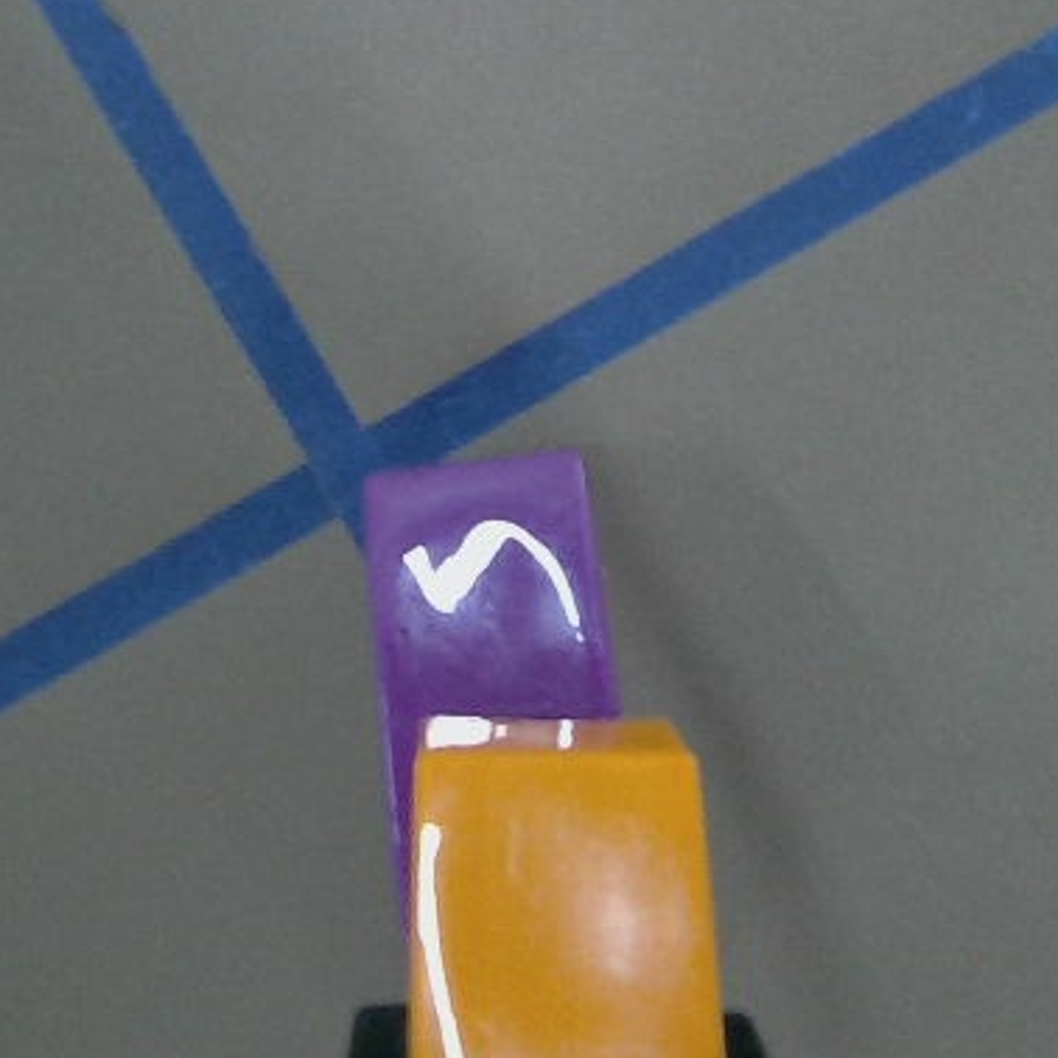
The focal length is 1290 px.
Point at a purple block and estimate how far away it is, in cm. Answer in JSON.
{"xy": [488, 583], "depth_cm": 17.4}
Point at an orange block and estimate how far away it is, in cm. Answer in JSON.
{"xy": [558, 891], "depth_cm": 13.6}
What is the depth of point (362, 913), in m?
0.198
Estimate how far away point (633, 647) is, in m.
0.195
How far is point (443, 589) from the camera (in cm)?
17.5
